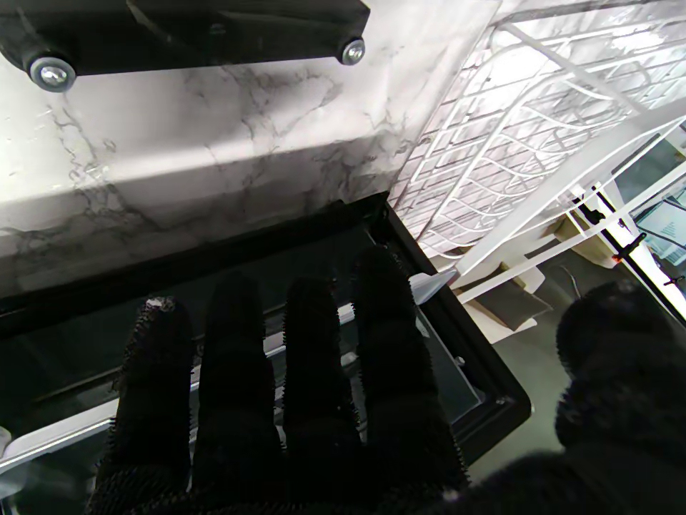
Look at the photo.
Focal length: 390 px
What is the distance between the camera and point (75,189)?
17 cm
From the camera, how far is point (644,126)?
19 cm
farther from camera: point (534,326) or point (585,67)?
point (534,326)
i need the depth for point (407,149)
30 cm
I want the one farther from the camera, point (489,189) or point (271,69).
point (489,189)
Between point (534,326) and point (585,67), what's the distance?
70 cm
